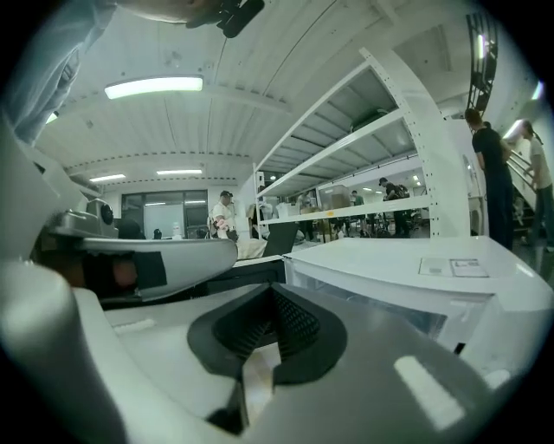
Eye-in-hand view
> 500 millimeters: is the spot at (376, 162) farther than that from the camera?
yep
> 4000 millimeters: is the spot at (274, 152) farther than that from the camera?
nope
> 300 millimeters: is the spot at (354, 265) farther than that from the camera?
nope
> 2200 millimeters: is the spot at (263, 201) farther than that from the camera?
yep
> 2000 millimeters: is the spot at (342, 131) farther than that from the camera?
nope
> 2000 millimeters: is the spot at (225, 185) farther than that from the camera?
yep
